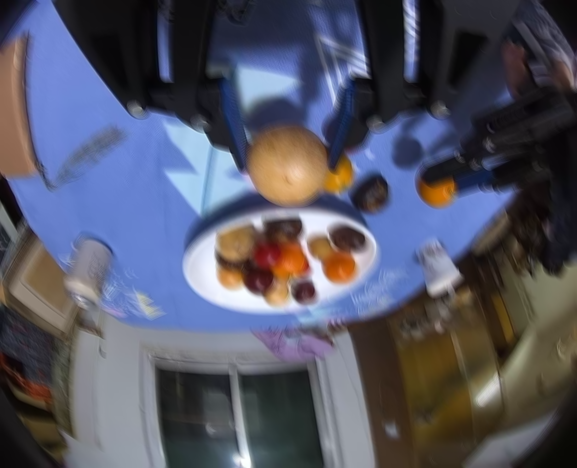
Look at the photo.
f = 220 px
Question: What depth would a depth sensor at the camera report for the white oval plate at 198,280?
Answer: about 11 inches

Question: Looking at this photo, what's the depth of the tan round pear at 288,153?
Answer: about 4 inches

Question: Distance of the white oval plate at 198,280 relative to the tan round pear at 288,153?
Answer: about 10 inches

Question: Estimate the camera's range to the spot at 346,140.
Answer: about 3 inches

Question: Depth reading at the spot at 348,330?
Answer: about 56 inches

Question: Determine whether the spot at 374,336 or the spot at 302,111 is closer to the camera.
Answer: the spot at 302,111

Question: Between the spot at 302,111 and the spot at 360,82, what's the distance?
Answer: about 4 inches

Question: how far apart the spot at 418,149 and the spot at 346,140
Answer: about 7 inches

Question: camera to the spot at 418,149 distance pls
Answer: about 8 inches

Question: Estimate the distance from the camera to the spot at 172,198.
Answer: about 8 inches

